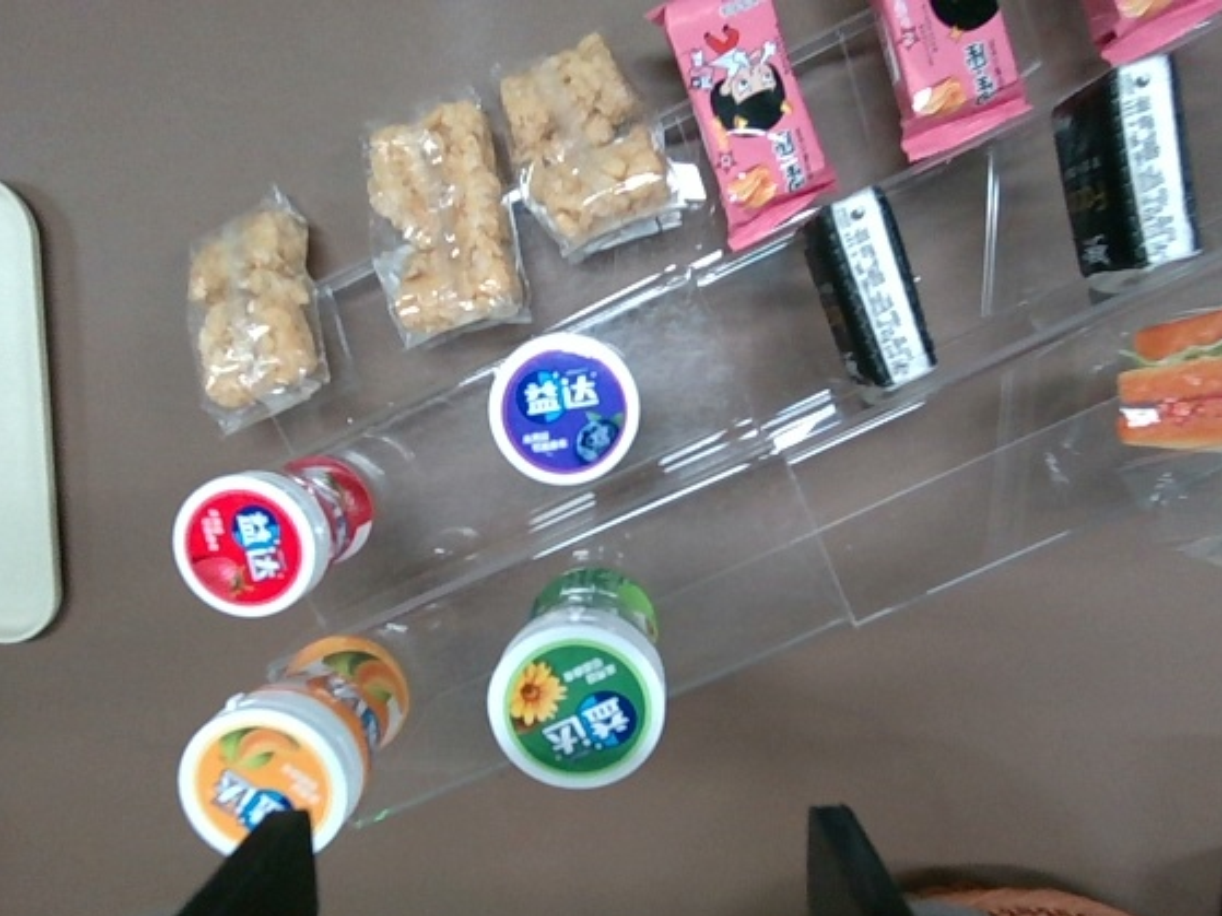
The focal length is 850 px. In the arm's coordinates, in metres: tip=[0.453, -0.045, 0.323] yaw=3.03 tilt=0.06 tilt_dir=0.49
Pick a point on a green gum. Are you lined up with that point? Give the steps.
Green gum: at (580, 696)
Spot straight below the gripper: (607, 647)
Offset right in the image ≈ -0.008 m
Offset up in the image ≈ -0.015 m
Image right, in the arm's axes = (cos(yaw), sin(yaw)) = (cos(3.03), sin(3.03)) = (-0.994, 0.111)
Image up, in the arm's axes = (-sin(yaw), cos(yaw)) = (-0.111, -0.994)
Move = offset right * image right + offset up * image up = -0.008 * (-0.994, 0.111) + (-0.015) * (-0.111, -0.994) = (0.010, 0.014) m
Target = tip + move = (0.453, -0.045) + (0.010, 0.014) = (0.463, -0.031) m
Distance to move = sqrt(0.010^2 + 0.014^2) = 0.017 m
Lined up (within 0.02 m)? 0.017 < 0.02, so yes
